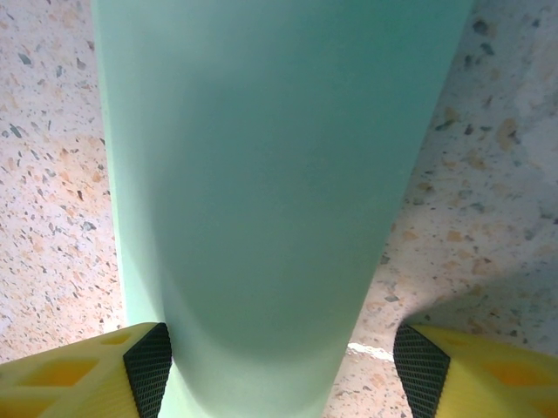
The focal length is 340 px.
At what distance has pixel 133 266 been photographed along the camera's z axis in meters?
0.11

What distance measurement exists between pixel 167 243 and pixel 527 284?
88mm

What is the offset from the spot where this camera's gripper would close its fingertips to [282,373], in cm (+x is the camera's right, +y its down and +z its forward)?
(-0.1, 1.5, 1.1)

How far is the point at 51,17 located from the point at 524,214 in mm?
122

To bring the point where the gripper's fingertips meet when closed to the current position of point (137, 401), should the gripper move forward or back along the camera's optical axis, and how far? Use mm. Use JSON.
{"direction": "back", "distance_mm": 19}

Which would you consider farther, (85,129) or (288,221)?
(85,129)

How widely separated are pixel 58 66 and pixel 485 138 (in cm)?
10.9

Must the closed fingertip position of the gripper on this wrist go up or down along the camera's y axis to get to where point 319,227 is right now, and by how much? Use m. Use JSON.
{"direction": "up", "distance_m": 0.031}

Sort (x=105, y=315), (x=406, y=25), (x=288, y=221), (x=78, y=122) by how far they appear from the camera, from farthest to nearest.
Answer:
(x=105, y=315) > (x=78, y=122) > (x=288, y=221) > (x=406, y=25)

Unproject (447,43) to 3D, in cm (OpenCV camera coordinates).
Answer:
(2.9, -3.0, 5.9)

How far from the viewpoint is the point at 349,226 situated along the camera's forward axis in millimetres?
78

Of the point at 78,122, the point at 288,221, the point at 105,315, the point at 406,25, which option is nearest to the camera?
the point at 406,25

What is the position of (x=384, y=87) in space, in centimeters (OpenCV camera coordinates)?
(1.9, -2.3, 6.3)

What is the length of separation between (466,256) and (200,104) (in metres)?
0.07

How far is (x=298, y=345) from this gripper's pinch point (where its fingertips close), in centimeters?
0.6

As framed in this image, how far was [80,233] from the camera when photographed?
123 millimetres

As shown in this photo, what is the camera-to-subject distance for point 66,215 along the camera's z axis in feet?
0.40

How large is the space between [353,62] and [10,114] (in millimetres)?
112

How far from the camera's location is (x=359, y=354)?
3.92 inches

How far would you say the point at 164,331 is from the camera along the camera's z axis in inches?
3.49

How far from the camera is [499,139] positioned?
0.06m

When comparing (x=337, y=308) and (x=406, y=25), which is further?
(x=337, y=308)

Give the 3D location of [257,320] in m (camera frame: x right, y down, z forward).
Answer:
(-0.006, 0.030, 0.095)

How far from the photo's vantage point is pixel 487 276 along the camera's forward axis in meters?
0.08

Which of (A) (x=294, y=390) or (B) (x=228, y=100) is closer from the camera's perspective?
(B) (x=228, y=100)

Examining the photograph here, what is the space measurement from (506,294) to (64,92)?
0.419 feet

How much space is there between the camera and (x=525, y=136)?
2.46 inches
